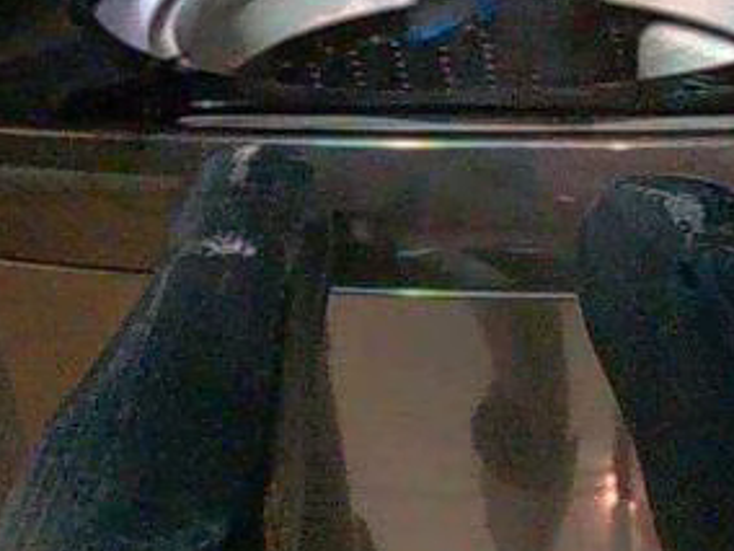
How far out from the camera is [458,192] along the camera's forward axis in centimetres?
33.5

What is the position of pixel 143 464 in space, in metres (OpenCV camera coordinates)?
(-0.013, 0.011, 0.063)

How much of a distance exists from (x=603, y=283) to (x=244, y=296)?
4.0 centimetres

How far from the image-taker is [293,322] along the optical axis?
0.075m

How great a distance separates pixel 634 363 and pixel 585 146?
24.1 centimetres

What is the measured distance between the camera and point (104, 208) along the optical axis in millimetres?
356

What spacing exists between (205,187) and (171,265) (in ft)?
0.050

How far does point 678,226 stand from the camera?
0.282ft

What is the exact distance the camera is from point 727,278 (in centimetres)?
7.7

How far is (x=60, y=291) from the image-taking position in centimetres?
38.8

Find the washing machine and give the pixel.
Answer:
(585, 195)

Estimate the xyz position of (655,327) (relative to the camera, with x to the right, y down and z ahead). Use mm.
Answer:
(24, 4, 86)

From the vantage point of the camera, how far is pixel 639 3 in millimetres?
718

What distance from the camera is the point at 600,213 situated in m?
0.102

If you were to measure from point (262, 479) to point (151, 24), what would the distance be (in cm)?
61.4
